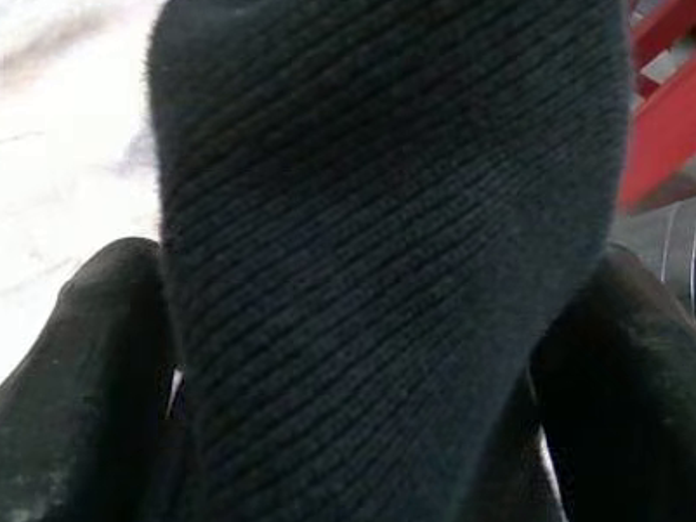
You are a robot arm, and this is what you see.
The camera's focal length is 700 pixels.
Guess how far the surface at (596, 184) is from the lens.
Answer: 64 millimeters
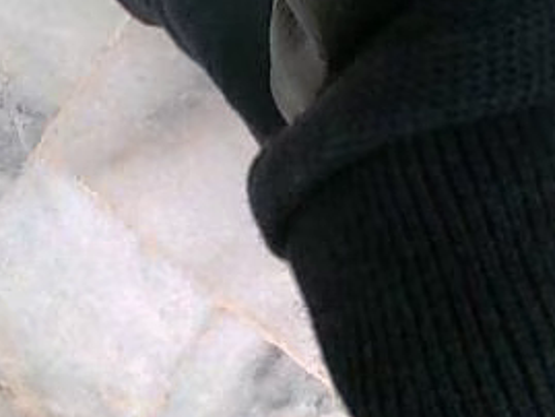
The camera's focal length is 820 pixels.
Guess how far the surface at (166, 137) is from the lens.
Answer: 766 millimeters
